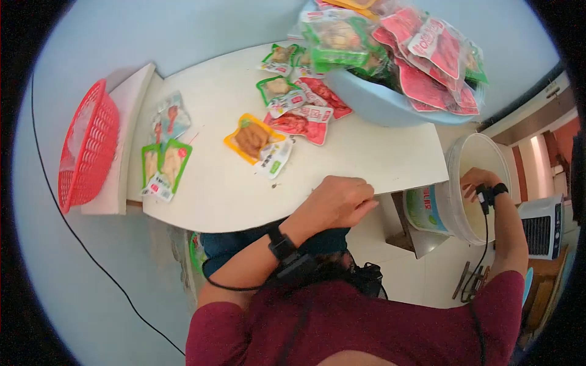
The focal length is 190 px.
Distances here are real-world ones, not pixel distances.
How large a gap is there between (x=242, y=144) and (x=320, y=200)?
0.189m

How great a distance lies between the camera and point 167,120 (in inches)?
14.59

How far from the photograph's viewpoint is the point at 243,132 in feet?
1.176

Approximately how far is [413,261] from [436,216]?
67.9cm

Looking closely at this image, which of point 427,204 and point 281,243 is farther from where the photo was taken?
point 427,204

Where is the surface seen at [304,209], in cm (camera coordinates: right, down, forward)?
(0.9, 5.2, 30.8)

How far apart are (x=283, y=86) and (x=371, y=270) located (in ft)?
1.697

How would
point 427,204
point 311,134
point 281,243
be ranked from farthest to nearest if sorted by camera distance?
point 427,204 → point 311,134 → point 281,243

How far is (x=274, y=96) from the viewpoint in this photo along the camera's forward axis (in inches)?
14.16

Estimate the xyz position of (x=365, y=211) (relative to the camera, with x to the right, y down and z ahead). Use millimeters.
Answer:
(114, 56, 303)

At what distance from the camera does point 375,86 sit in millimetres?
202

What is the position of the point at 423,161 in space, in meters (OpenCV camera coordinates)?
(0.264, -0.035, 0.333)

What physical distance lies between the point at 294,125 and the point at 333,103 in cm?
9.7

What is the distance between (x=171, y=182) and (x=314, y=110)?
0.352m

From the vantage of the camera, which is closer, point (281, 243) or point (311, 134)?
point (281, 243)

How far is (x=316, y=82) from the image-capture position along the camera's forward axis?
37.3 centimetres

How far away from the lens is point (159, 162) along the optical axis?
359 millimetres

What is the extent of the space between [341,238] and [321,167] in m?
0.235

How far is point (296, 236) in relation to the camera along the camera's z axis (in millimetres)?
288

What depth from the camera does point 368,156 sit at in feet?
1.128

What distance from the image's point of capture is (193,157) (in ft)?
1.221

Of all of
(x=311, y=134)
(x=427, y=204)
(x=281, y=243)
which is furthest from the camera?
(x=427, y=204)
